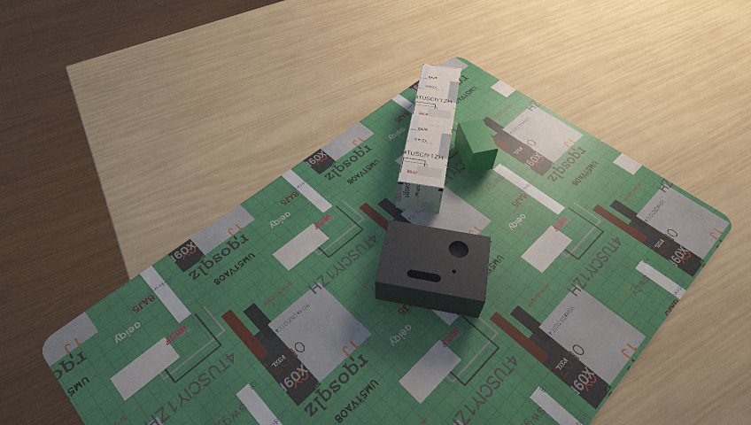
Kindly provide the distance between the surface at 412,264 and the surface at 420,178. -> 10.8cm
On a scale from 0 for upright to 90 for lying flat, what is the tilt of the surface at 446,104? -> 90°
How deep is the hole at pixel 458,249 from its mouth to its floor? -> 0.9cm
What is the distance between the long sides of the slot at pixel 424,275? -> 1.0cm
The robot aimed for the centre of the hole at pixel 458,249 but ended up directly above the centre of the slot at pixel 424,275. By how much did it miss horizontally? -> 5.1cm
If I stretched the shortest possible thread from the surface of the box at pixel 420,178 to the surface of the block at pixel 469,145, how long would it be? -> 0.6cm
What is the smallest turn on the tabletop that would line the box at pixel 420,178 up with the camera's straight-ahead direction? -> 11°
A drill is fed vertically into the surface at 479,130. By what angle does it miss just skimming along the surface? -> 90°
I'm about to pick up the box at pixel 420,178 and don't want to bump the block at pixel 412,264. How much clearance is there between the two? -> 4.7cm
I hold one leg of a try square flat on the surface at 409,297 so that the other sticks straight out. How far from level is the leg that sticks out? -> 0°
